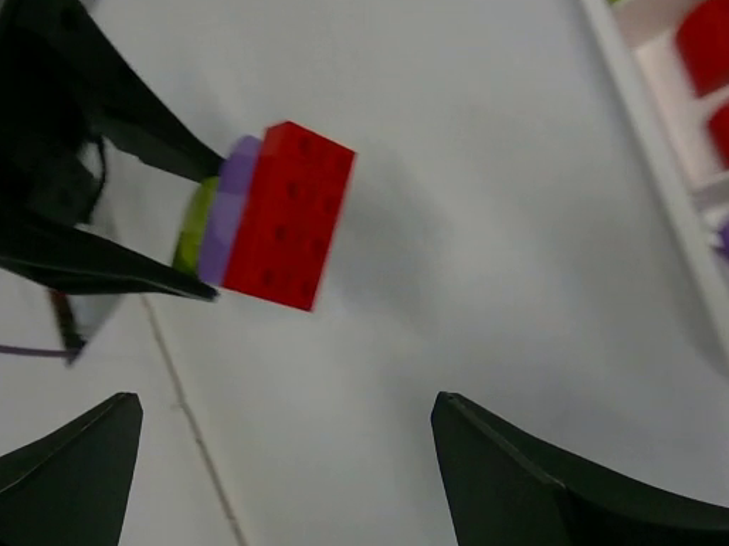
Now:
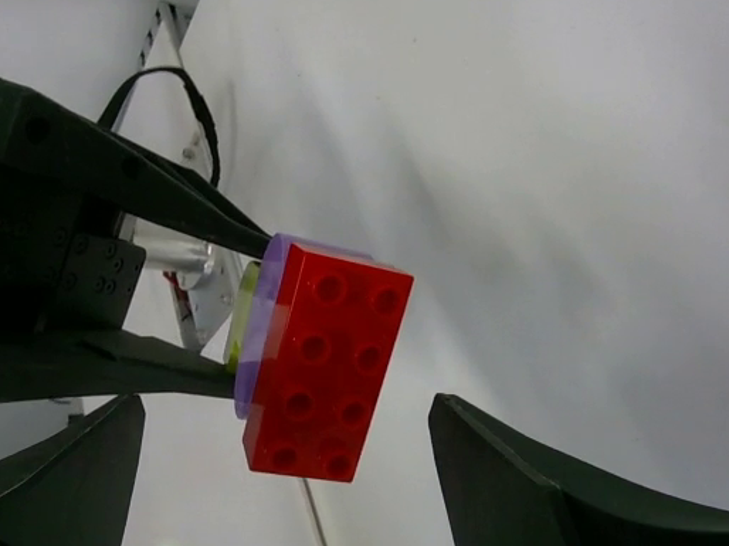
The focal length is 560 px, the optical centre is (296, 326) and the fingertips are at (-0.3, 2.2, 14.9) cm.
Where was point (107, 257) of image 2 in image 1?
[71, 171]
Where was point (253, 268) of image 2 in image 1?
[211, 180]
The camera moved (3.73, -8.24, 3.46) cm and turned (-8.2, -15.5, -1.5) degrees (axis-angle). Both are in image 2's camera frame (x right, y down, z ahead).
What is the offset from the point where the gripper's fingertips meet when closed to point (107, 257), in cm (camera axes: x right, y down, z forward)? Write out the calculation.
In image 1: (71, 171)
Lens distortion: small
Corrected for the turn = (71, 171) rotated by (8.2, 15.5, 1.5) degrees = (232, 90)
Parallax in y = 90 - 257 = -167 px
Pixels from centre = 90 - 326 = -236 px
Depth = (focal length · move down - pixels from centre · move ahead) / parallax = (560 · (-8.24) - (-236) · 3.46) / (-167) = (-4614.4 - (-816.56)) / (-167) = -3797.84 / (-167) = 22.7 cm
Right of the camera = (x - centre x) · depth / focal length = (107 - 296) · 22.7 / 560 = -7.7 cm
Down from the camera = (y - centre y) · depth / focal length = (257 - 326) · 22.7 / 560 = -2.8 cm
From the fingertips = (right, down, depth) - fingertips = (-7.7, -2.8, 22.7) - (-0.3, 2.2, 14.9) = (-7.4, -5.0, 7.8) cm
Between the fingers? no
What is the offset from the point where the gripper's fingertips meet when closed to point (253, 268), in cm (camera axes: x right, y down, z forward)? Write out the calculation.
In image 1: (211, 180)
Lens distortion: small
Corrected for the turn = (211, 180) rotated by (8.2, 15.5, 1.5) degrees = (368, 90)
Parallax in y = 90 - 268 = -178 px
Pixels from centre = 90 - 326 = -236 px
Depth = (focal length · move down - pixels from centre · move ahead) / parallax = (560 · (-8.24) - (-236) · 3.46) / (-178) = (-4614.4 - (-816.56)) / (-178) = -3797.84 / (-178) = 21.3 cm
Right of the camera = (x - centre x) · depth / focal length = (253 - 296) · 21.3 / 560 = -1.6 cm
Down from the camera = (y - centre y) · depth / focal length = (268 - 326) · 21.3 / 560 = -2.2 cm
From the fingertips = (right, down, depth) - fingertips = (-1.6, -2.2, 21.3) - (-0.3, 2.2, 14.9) = (-1.3, -4.4, 6.4) cm
Between the fingers? no
